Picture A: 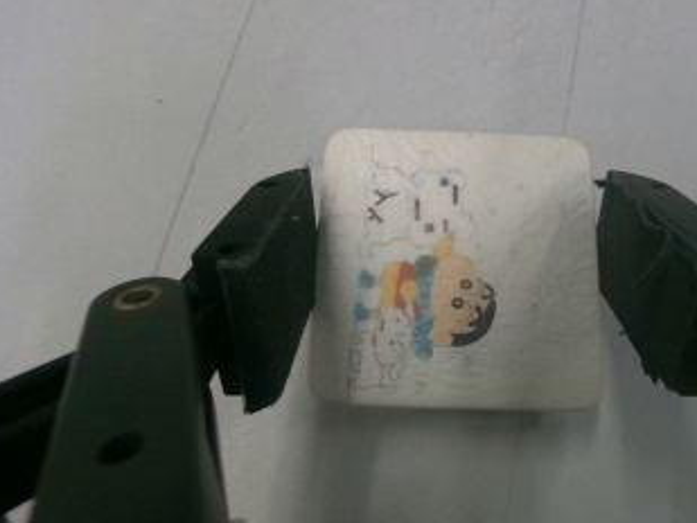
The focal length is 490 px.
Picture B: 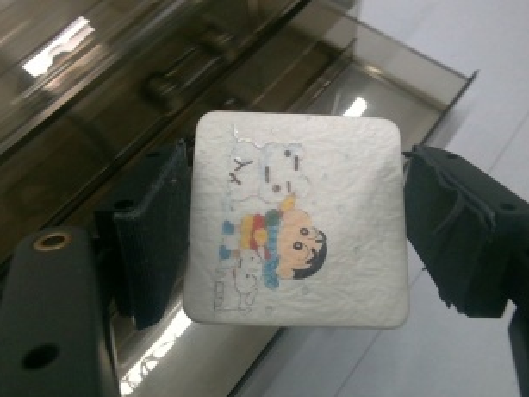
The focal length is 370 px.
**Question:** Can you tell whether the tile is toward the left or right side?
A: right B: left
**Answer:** A: right

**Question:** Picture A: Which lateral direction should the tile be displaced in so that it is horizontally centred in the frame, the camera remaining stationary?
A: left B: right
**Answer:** B: right

